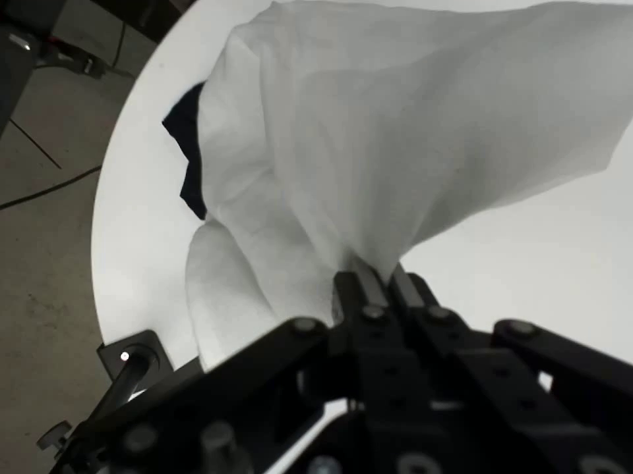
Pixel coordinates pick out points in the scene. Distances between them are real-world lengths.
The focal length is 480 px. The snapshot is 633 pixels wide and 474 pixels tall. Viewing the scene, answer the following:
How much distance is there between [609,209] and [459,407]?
566mm

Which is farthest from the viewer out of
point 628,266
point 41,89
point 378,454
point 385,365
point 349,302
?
point 41,89

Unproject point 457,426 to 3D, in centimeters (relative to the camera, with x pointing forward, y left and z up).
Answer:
(9.5, -2.7, -3.6)

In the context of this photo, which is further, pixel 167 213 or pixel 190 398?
pixel 167 213

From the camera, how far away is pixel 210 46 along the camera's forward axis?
59.1cm

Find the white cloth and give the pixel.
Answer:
(423, 98)

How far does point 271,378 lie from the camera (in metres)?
0.102

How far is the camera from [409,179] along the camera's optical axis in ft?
0.550

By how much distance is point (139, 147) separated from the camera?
0.618 meters

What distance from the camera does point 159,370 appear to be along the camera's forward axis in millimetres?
680

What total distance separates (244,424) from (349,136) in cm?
11.5

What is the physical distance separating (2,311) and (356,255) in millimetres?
1692

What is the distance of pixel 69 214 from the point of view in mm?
1439

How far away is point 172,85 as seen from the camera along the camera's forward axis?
60.2cm

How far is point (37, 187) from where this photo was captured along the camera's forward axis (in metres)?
1.419

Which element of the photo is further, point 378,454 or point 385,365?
point 385,365

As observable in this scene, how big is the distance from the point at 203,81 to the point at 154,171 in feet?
0.434

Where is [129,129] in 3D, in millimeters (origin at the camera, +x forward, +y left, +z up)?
(614, 243, 140)
